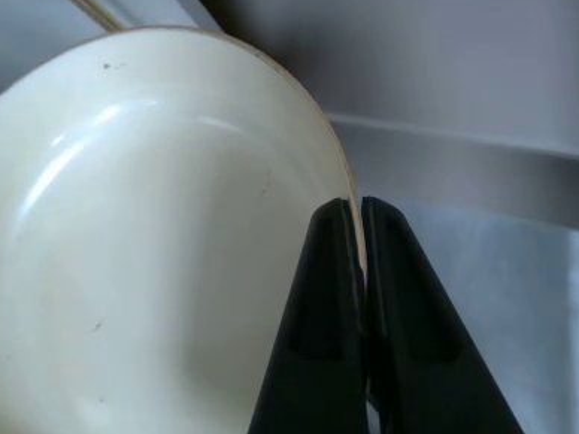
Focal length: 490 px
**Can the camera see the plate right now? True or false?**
true

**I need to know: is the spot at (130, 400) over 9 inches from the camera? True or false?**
false

